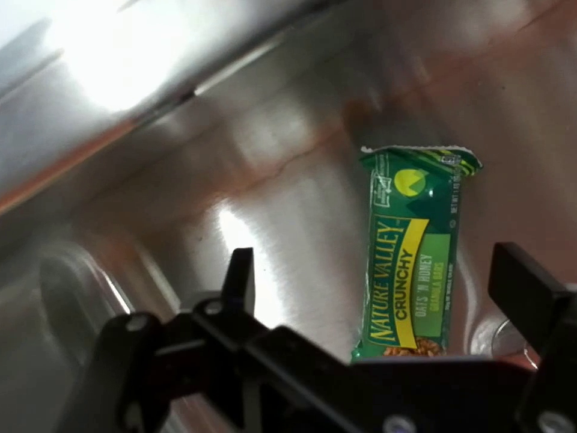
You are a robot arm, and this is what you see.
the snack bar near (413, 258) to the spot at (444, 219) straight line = 2 cm
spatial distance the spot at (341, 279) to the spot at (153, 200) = 11 cm
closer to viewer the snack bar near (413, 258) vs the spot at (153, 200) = The snack bar near (413, 258)
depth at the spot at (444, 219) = 20 cm
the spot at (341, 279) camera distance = 24 cm
